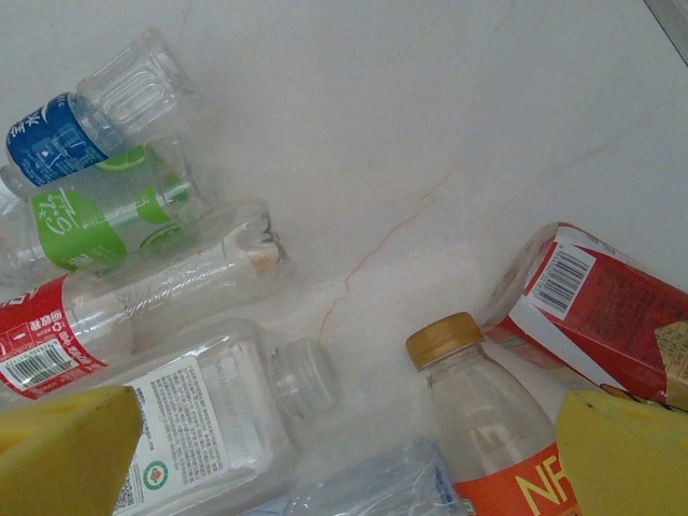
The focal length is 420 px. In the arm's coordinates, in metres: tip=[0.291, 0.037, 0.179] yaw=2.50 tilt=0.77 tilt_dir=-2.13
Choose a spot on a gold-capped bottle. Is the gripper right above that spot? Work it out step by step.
Gold-capped bottle: pixel (483, 409)
Where the gripper would land: (370, 396)
Offset right in the image: about 0.057 m
Offset up in the image: about -0.005 m
Image right, in the arm's axes = (cos(yaw), sin(yaw)) = (cos(2.50), sin(2.50)) = (-0.801, 0.598)
Image up, in the arm's axes = (-sin(yaw), cos(yaw)) = (-0.598, -0.801)
Move = offset right * image right + offset up * image up = 0.057 * (-0.801, 0.598) + (-0.005) * (-0.598, -0.801) = (-0.043, 0.038) m
Goal = tip + move = (0.291, 0.037) + (-0.043, 0.038) = (0.248, 0.075) m
Distance to move = sqrt((-0.043)^2 + 0.038^2) = 0.057 m
Lined up (within 0.02 m)? 0.057 >= 0.02, so no
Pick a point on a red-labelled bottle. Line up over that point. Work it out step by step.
Red-labelled bottle: pixel (602, 311)
Where the gripper would land: (370, 396)
Offset right in the image: about 0.108 m
Offset up in the image: about 0.039 m
Image right, in the arm's axes = (cos(yaw), sin(yaw)) = (cos(2.50), sin(2.50)) = (-0.801, 0.598)
Image up, in the arm's axes = (-sin(yaw), cos(yaw)) = (-0.598, -0.801)
Move = offset right * image right + offset up * image up = 0.108 * (-0.801, 0.598) + 0.039 * (-0.598, -0.801) = (-0.110, 0.033) m
Goal = tip + move = (0.291, 0.037) + (-0.110, 0.033) = (0.181, 0.070) m
Distance to move = sqrt((-0.110)^2 + 0.033^2) = 0.115 m
Lined up before the move (within 0.02 m)? 0.115 >= 0.02, so no
